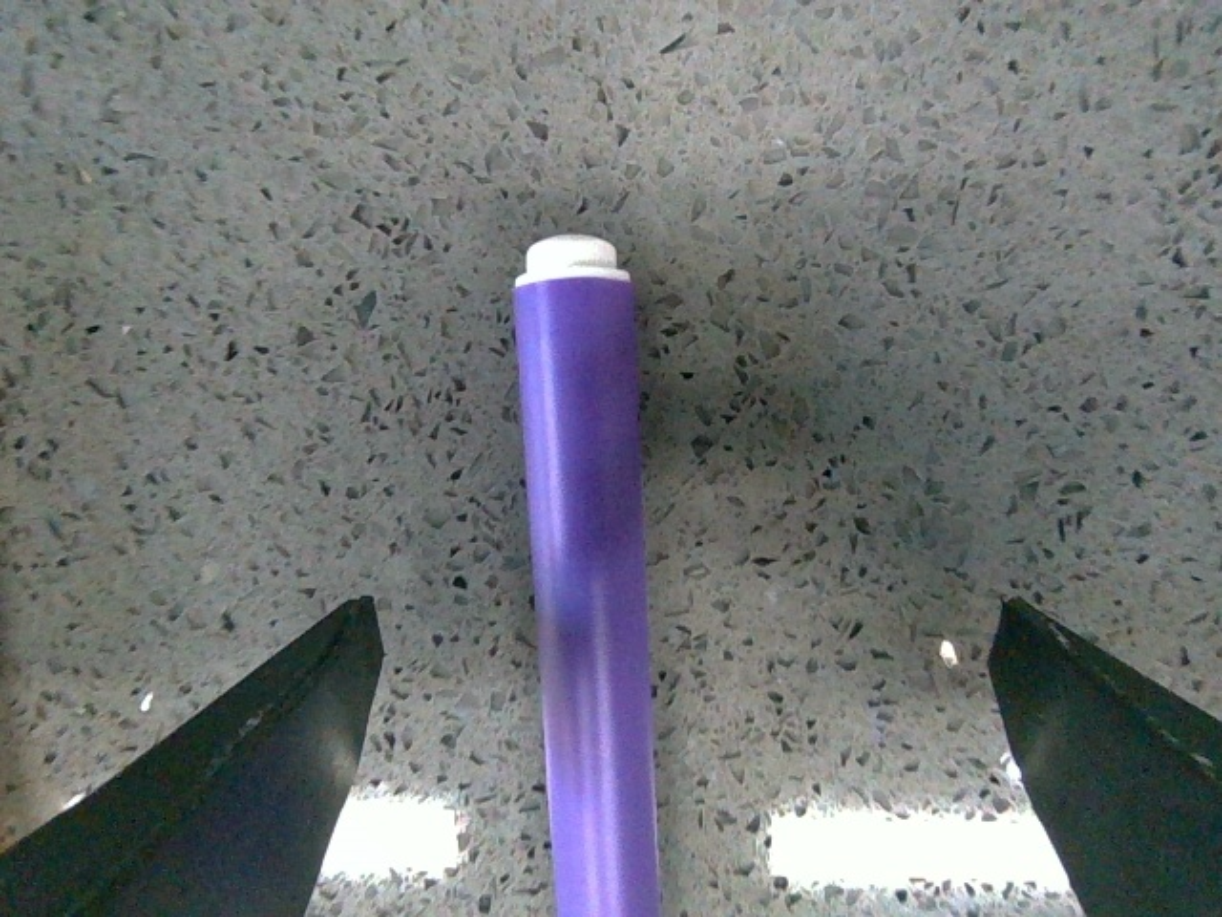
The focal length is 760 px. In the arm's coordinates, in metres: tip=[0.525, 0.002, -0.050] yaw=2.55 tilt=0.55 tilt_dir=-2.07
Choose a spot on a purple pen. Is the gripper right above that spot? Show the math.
Purple pen: at (575, 316)
Going straight down, the gripper lands at: (673, 616)
Gap right in the image ≈ -0.014 m
Gap up in the image ≈ 0.040 m
Image right, in the arm's axes = (cos(yaw), sin(yaw)) = (cos(2.55), sin(2.55)) = (-0.830, 0.558)
Image up, in the arm's axes = (-sin(yaw), cos(yaw)) = (-0.558, -0.830)
Move = gap right × image right + gap up × image up = -0.014 × (-0.830, 0.558) + 0.040 × (-0.558, -0.830) = (-0.011, -0.041) m
Target = tip + move = (0.525, 0.002) + (-0.011, -0.041) = (0.514, -0.039) m
Distance to move = √((-0.011)² + (-0.041)²) = 0.042 m
Lined up (within 0.02 m)? 0.042 ≥ 0.02, so no
